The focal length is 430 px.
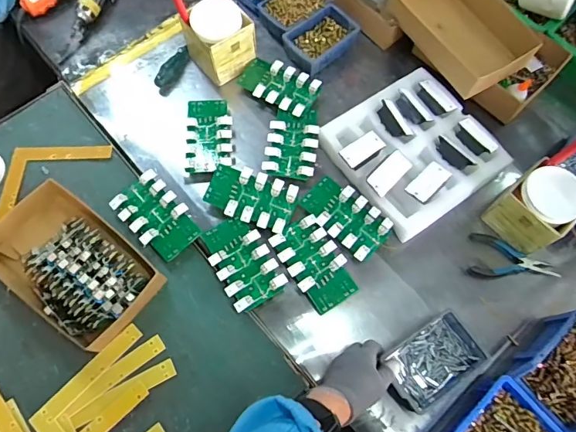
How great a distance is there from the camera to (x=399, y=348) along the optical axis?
2.242ft

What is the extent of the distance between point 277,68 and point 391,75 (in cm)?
24.6

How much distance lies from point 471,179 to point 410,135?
0.13m

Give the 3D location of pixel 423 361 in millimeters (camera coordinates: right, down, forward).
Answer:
(214, 229, 676)

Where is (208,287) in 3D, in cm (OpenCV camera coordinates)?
(-13.5, 12.1, 73.7)

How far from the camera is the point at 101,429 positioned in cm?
64.7

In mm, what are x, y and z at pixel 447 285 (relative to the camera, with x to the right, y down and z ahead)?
(276, 120, 740)

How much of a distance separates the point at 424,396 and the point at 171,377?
1.285ft

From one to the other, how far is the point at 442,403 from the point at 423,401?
3.9 cm

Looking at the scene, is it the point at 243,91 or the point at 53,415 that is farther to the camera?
the point at 243,91

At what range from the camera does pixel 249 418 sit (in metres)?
0.50

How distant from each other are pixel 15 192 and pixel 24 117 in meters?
0.16

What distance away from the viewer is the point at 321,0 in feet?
2.93

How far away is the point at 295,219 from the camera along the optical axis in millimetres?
767

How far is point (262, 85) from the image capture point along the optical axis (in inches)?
33.56

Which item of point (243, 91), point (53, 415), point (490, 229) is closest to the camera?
point (53, 415)

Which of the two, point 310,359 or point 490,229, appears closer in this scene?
point 310,359

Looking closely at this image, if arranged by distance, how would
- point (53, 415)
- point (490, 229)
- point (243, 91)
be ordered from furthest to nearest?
1. point (243, 91)
2. point (490, 229)
3. point (53, 415)

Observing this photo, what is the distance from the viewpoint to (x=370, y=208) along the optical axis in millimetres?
772

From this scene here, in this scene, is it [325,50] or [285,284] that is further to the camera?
[325,50]

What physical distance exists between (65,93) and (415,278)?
75.9cm

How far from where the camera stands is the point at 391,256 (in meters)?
0.76

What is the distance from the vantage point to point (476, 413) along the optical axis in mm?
641
